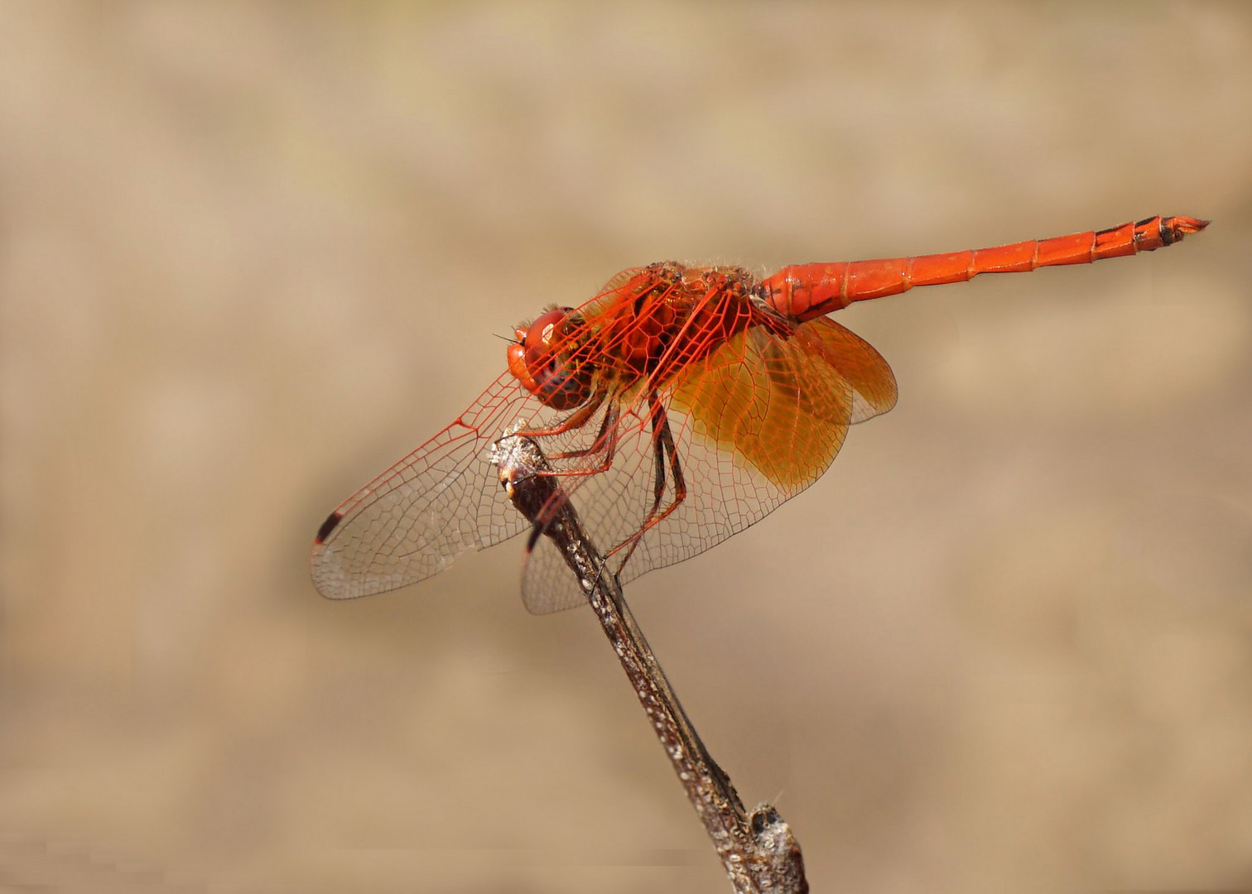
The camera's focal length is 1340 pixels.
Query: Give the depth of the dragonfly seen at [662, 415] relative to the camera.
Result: 64 mm, roughly.
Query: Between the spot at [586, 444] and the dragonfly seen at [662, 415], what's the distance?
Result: Approximately 4 mm.
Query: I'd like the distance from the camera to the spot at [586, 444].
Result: Roughly 63 mm from the viewpoint.
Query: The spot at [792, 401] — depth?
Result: The camera is 64 mm from the spot at [792, 401].
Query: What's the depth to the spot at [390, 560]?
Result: It's roughly 63 mm from the lens.
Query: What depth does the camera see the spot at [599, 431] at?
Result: Looks like 64 mm.
